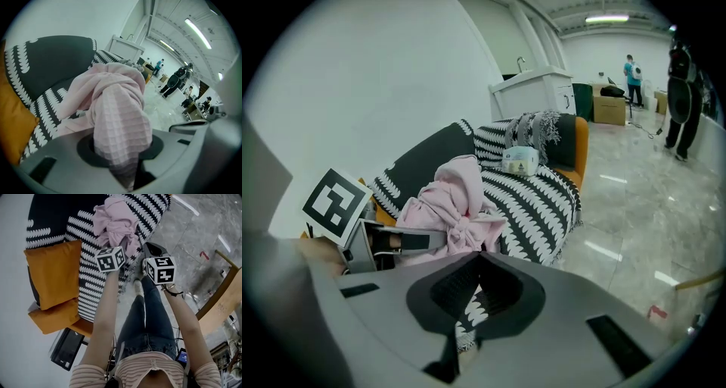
1. distance from camera to the spot at 515,127?
a) 22 cm
b) 40 cm
b)
2. how far between the spot at 515,127 and the small pale packet at 520,161
a) 26 cm
b) 16 cm
c) 45 cm
d) 75 cm
b)
3. depth from camera for the small pale packet at 520,161
a) 75 cm
b) 53 cm
c) 108 cm
d) 37 cm
d)
4. Calculate the distance from the spot at 441,120 to the spot at 388,243.
a) 67 cm
b) 31 cm
a)
5. If I'm looking through this camera, how far away is the spot at 388,243?
a) 21 cm
b) 11 cm
c) 3 cm
d) 5 cm
b)
